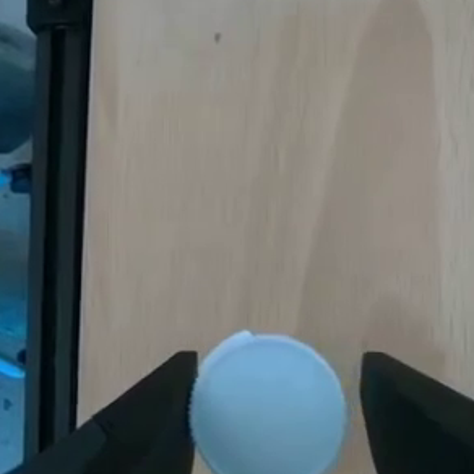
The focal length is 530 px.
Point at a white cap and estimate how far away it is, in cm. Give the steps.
Pixel: (267, 400)
Edge pixels: (192, 401), (344, 427)
Size in pixels = sqrt((344 - 192)**2 + (427 - 401)**2) = 154 px
True size ~ 2.5 cm
Depth = focal length * true size / size in pixels = 530 * 2.5 / 154 = 8.6 cm
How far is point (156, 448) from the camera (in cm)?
7.0
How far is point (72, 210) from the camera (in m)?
0.183
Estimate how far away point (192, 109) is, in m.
0.155
